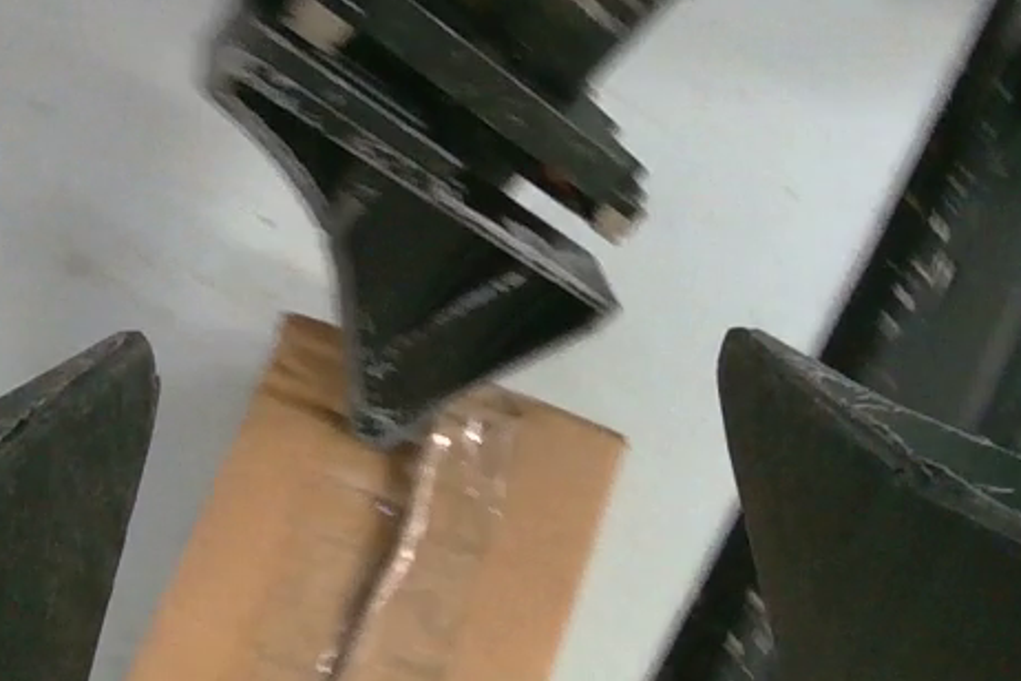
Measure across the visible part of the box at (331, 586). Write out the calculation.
Actual size ~ 9.6 cm
Opposite edges: (193, 535), (551, 667)
Size in pixels = sqrt((551 - 193)**2 + (667 - 535)**2) = 382 px
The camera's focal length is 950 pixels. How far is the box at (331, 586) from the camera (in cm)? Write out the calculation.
Depth = focal length * actual size / size in pixels = 950 * 9.6 / 382 = 23.9 cm
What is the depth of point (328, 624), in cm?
23.8
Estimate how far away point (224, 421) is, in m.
0.365
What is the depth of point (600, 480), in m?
0.249
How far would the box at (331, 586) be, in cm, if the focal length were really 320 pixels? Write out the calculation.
Depth = focal length * actual size / size in pixels = 320 * 9.6 / 382 = 8.0 cm
